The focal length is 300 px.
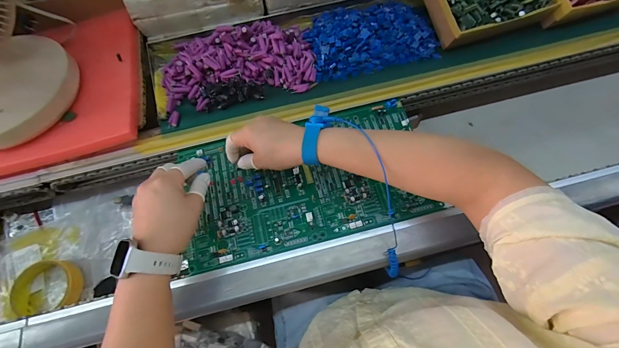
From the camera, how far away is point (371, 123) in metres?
0.471

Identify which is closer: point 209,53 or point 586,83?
point 209,53

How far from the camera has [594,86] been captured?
0.585 metres

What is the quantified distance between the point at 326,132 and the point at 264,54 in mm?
210

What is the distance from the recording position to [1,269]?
484 mm

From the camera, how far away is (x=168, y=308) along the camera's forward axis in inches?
12.92

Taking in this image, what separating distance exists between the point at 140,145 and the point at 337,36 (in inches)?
13.79

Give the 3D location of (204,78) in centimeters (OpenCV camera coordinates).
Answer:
(-16.9, -15.4, 48.7)

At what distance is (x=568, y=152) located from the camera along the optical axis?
56.6 centimetres

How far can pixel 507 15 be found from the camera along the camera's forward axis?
47.6 centimetres

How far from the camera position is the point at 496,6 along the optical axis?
47.9cm

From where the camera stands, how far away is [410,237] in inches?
15.78

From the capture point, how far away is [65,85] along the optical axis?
1.462ft

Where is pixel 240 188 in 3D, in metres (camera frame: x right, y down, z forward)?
(-0.101, 0.021, 0.440)

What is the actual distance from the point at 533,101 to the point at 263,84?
0.524 meters

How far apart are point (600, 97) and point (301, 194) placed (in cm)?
60.0

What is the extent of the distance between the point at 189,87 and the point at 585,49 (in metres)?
0.667

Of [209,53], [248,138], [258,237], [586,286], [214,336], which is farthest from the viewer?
[214,336]

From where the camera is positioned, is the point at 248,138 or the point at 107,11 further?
the point at 107,11

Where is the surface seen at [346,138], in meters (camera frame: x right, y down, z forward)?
(0.041, -0.040, 0.342)

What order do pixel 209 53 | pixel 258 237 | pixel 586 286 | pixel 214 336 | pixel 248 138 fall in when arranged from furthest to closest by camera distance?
1. pixel 214 336
2. pixel 209 53
3. pixel 258 237
4. pixel 248 138
5. pixel 586 286

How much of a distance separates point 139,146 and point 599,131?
2.628ft

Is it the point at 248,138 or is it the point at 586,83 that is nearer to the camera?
the point at 248,138
